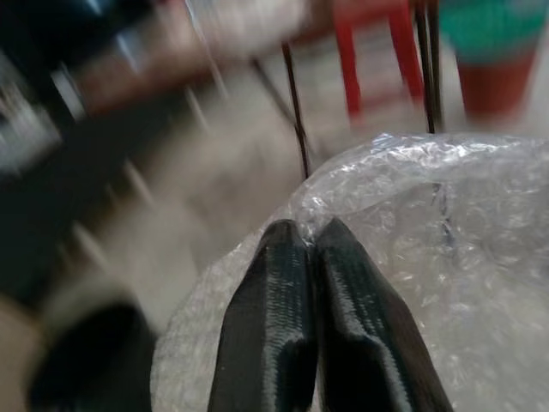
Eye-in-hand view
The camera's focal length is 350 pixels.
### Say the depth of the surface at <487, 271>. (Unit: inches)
4.2 inches

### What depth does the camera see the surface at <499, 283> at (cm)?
10.7 centimetres

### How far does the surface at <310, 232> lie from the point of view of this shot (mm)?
92 millimetres

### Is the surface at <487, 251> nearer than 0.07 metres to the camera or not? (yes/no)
no

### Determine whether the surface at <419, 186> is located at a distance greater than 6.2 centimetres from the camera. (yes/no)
yes

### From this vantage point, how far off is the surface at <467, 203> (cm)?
10.7 centimetres

